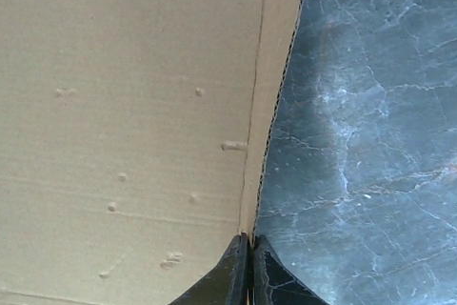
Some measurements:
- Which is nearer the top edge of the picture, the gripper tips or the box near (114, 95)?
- The box near (114, 95)
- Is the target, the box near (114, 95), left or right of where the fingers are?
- Left
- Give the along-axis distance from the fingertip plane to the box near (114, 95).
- ~6.7 cm
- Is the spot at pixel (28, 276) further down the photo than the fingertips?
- Yes
